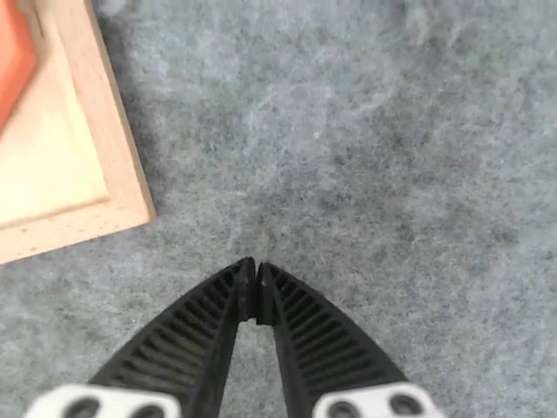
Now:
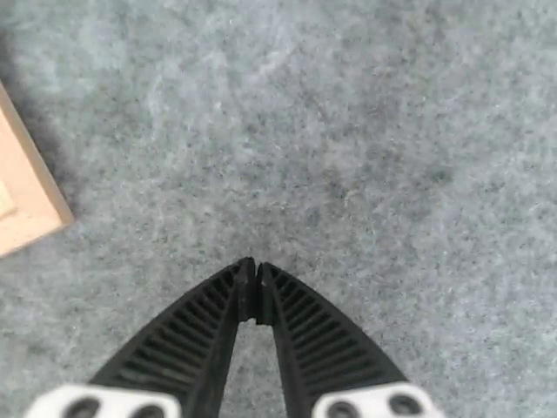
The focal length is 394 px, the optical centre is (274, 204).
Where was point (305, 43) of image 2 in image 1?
[406, 90]
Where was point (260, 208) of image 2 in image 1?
[332, 237]
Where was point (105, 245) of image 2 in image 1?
[180, 246]
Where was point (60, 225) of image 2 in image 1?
[147, 221]
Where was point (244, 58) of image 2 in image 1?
[345, 93]
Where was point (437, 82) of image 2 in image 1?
[517, 148]
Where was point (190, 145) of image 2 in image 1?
[279, 166]
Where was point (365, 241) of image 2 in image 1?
[422, 285]
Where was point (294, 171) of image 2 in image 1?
[370, 208]
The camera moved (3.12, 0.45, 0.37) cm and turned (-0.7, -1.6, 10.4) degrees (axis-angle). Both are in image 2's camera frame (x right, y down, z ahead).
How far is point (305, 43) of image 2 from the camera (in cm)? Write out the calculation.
Match in image 1: (406, 90)
Lens distortion: small
Without the rotation = (406, 90) rotated by (0.7, 1.6, -10.4) degrees = (395, 60)
Shift in x = 395 - 305 = 90 px
Pixels from centre = 395 - 274 = 121 px
Depth = (focal length * move right - pixels from centre * move ahead) / shift = (394 * 3.12 - 121 * 0.37) / 90 = (1229.28 - 44.77) / 90 = 1184.51 / 90 = 13.2 cm
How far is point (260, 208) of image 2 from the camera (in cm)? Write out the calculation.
Match in image 1: (332, 237)
Lens distortion: small
Without the rotation = (332, 237) rotated by (0.7, 1.6, -10.4) degrees = (348, 220)
Shift in x = 348 - 260 = 88 px
Pixels from centre = 348 - 274 = 74 px
Depth = (focal length * move right - pixels from centre * move ahead) / shift = (394 * 3.12 - 74 * 0.37) / 88 = (1229.28 - 27.38) / 88 = 1201.9 / 88 = 13.7 cm
